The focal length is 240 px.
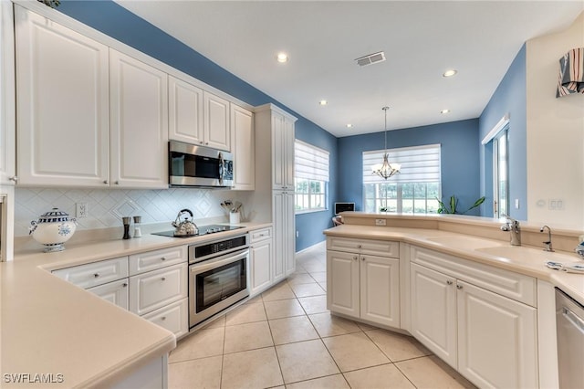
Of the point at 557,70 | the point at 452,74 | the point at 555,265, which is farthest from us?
the point at 452,74

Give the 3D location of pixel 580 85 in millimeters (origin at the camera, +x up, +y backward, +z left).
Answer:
(1021, -2248, -2704)

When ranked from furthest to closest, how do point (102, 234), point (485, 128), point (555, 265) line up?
point (485, 128), point (102, 234), point (555, 265)

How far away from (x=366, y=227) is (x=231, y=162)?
5.82 feet

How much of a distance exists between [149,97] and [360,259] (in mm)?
2430

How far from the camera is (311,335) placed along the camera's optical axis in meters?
2.22

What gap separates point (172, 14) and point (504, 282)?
331cm

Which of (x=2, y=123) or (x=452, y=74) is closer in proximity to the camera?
(x=2, y=123)

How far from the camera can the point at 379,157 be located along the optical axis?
638 centimetres

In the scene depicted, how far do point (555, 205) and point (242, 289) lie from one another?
3430mm

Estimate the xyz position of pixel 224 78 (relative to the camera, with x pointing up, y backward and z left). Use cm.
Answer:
(156, -323, 90)

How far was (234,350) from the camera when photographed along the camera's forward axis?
6.61 feet

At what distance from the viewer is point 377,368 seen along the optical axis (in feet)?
5.88

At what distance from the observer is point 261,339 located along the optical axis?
217 cm

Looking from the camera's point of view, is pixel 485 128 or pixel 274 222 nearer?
pixel 274 222

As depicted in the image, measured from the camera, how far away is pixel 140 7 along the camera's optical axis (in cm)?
218

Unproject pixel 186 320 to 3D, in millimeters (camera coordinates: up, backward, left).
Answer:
(-1109, -2107, 925)

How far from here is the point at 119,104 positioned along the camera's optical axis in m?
1.92

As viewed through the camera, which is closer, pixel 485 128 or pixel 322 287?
pixel 322 287

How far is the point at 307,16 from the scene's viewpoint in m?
2.25

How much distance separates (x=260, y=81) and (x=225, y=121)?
1.08 metres

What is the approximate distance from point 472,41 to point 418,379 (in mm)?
3302

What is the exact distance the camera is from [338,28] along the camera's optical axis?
2.41m
